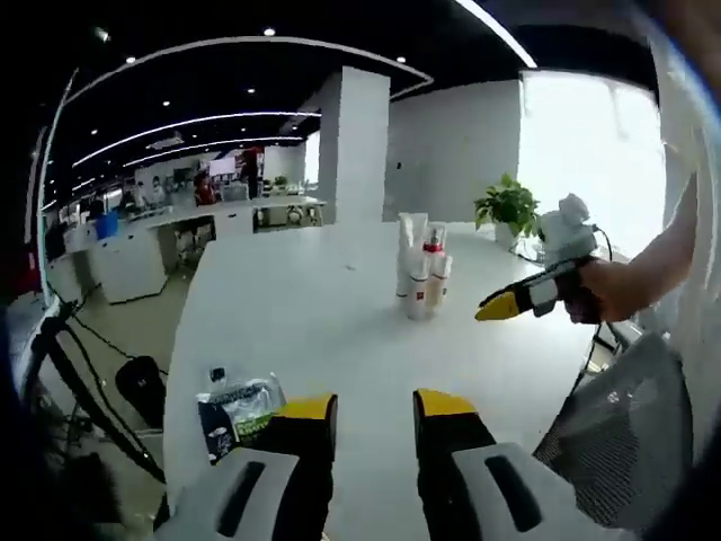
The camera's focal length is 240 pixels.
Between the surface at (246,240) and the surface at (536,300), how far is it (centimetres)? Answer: The surface at (536,300) and the surface at (246,240) are 99.5cm apart.
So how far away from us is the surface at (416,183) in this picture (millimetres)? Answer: The estimated depth of the surface at (416,183) from the camera is 3194mm.
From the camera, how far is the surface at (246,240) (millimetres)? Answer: The z-distance from the camera to the surface at (246,240) is 886mm.
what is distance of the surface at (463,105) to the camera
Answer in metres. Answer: Seen from the camera, the surface at (463,105) lies at a depth of 2.246m.
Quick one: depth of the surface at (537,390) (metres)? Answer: The range from the camera to the surface at (537,390) is 0.271m.
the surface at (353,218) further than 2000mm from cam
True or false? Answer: True.
